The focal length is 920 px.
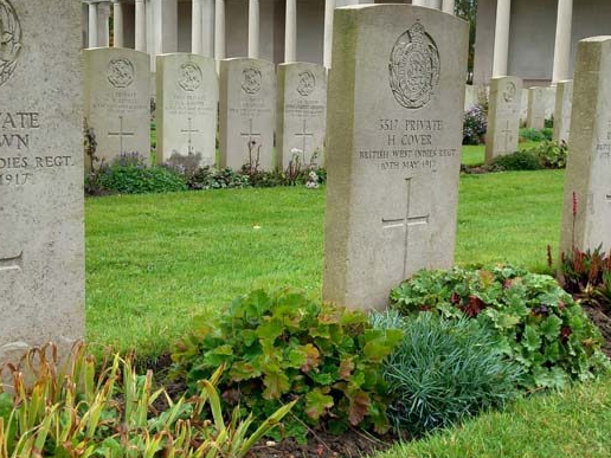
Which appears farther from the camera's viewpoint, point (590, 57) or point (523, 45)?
point (523, 45)

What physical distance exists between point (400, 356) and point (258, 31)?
36867 mm

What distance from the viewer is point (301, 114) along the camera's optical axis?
1393 centimetres

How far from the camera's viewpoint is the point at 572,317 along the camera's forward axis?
4.95 meters

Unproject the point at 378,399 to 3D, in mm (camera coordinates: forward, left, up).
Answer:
(4206, -336, -786)

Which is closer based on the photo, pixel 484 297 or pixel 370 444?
pixel 370 444

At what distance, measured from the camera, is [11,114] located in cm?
379

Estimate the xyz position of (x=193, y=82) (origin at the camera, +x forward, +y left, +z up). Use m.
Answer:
(13.65, 1.63, 2.15)

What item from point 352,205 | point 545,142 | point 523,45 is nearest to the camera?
point 352,205

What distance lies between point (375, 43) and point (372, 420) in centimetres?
209

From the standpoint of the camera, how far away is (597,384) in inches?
184

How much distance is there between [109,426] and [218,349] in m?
0.69

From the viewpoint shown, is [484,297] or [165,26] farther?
[165,26]

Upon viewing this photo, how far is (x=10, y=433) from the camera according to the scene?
334 cm

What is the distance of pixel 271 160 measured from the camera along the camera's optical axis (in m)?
14.1

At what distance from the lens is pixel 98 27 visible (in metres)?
47.0

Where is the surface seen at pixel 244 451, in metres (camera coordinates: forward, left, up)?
(3.64, 0.24, -0.88)

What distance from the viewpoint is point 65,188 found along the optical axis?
4008 millimetres

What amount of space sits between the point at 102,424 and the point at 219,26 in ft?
127

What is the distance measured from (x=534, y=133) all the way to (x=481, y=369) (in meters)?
18.2

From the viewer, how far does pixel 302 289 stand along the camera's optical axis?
6419mm

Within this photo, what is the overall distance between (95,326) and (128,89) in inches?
315

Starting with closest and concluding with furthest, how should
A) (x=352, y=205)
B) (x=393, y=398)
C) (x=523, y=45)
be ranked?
1. (x=393, y=398)
2. (x=352, y=205)
3. (x=523, y=45)
